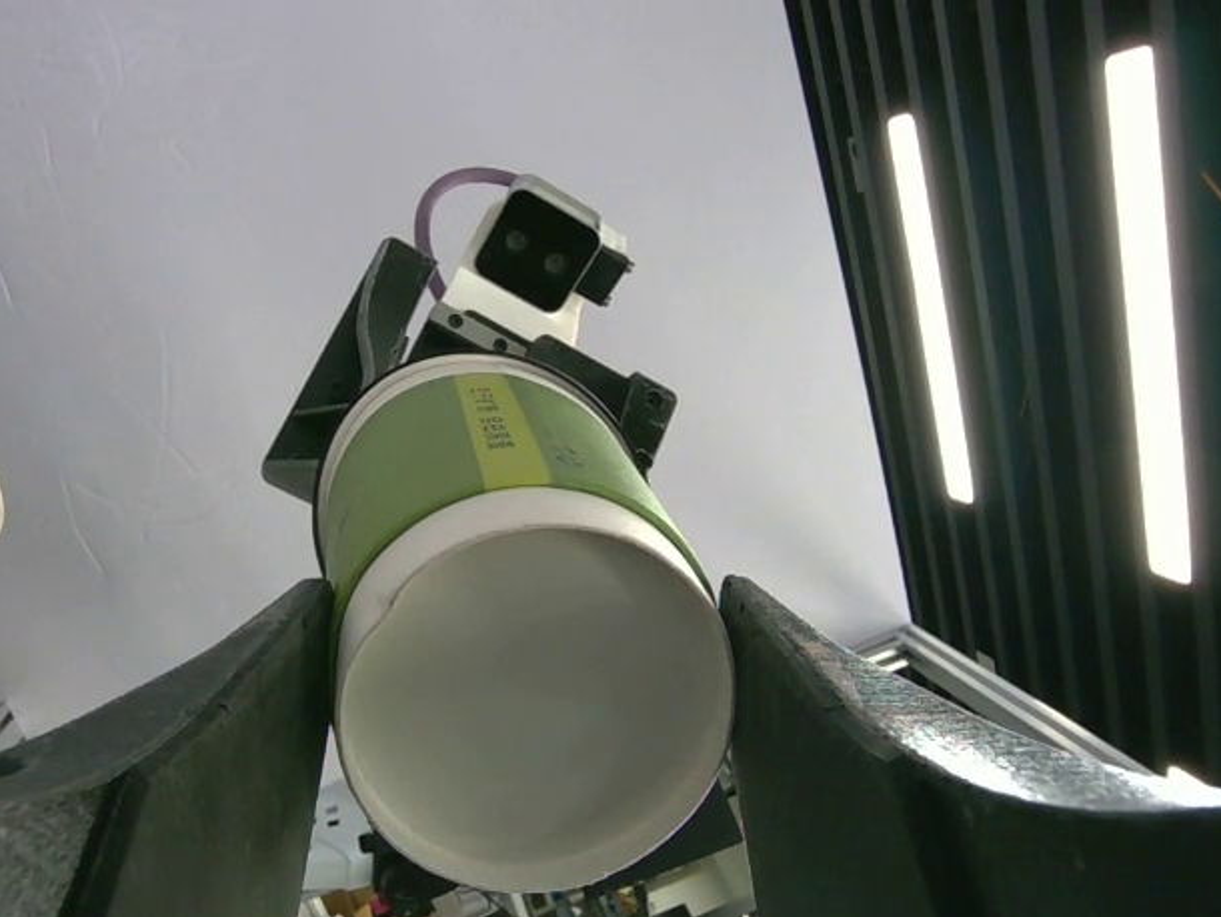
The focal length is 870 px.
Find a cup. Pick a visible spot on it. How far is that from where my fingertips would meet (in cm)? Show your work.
Where the fingertips would meet: at (526, 591), depth ≈ 14.9 cm
Cup: at (533, 649), depth ≈ 13.0 cm
Ahead = object depth - fingertip depth = 13.0 - 14.9 = -1.9 cm
Right of the fingertips ≈ 0.1 cm
Down from the fingertips ≈ 0.6 cm
Total distance = √(ahead² + right² + down²) = √((-1.9)² + 0.1² + 0.6²) = 2.0 cm
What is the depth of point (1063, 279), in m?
2.094
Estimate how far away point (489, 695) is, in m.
0.131
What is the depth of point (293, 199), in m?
0.773
